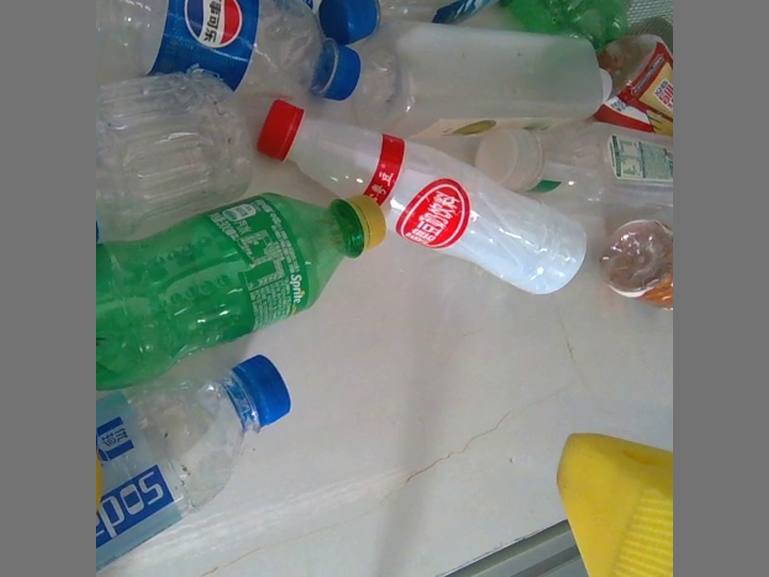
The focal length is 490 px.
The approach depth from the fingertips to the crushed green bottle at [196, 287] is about 10.8 centimetres.
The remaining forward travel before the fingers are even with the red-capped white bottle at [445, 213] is 18.7 centimetres.
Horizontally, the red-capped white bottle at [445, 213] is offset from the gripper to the right.
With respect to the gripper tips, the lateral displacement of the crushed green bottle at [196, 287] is 5.3 centimetres left.
